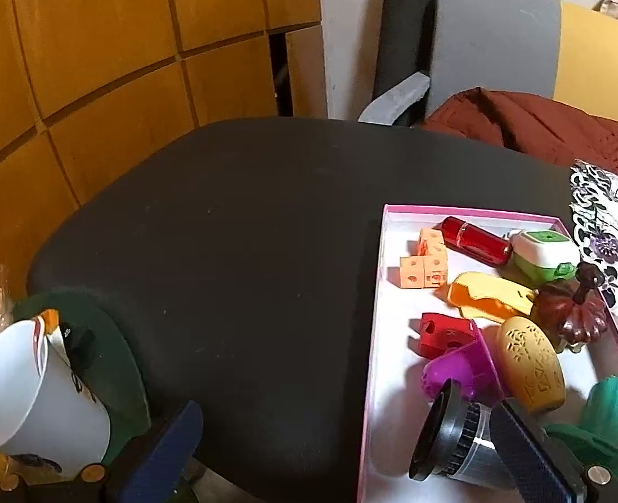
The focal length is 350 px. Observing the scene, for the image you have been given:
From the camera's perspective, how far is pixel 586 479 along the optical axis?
4.9 cm

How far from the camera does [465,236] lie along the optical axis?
29.6 centimetres

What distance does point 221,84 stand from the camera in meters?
0.88

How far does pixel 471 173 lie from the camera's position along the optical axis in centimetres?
42.1

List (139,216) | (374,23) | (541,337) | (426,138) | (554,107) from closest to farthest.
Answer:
1. (541,337)
2. (139,216)
3. (426,138)
4. (554,107)
5. (374,23)

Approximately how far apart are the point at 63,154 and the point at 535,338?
29.80 inches

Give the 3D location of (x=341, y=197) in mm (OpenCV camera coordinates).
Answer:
(37, -63, 402)

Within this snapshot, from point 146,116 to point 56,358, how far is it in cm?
67.8

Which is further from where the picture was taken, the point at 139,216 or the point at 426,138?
the point at 426,138

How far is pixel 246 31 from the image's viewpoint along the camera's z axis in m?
0.89

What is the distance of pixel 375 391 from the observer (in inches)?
8.28

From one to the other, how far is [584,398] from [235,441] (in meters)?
0.25

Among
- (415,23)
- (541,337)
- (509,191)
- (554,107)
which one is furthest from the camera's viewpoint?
(415,23)

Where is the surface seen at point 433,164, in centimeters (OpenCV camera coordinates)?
(16.8, -12.5, 44.8)

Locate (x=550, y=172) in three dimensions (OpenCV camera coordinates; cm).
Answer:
(35.4, -13.2, 41.8)

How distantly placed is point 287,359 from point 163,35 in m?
0.79

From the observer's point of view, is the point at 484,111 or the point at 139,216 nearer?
the point at 139,216

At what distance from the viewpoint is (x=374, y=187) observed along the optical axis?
16.24 inches

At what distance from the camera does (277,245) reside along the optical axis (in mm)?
350

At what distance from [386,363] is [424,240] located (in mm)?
121

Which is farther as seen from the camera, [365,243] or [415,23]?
[415,23]

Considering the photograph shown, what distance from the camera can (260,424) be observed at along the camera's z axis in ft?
0.69

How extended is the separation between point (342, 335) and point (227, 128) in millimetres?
553
